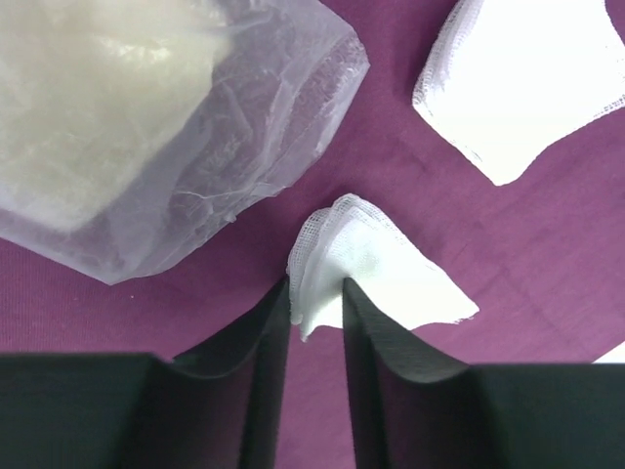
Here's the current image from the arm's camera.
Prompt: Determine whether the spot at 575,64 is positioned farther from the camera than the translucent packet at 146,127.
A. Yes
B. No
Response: A

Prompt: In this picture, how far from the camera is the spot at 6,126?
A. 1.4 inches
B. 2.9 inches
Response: B

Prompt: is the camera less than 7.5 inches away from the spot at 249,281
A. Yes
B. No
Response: A

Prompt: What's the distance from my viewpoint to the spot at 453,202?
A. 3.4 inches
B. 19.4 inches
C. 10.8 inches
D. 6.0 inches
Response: D

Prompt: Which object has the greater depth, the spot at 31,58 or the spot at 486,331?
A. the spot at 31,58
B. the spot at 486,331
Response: B

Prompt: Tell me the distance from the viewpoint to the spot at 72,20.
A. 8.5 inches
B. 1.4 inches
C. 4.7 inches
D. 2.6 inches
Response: D

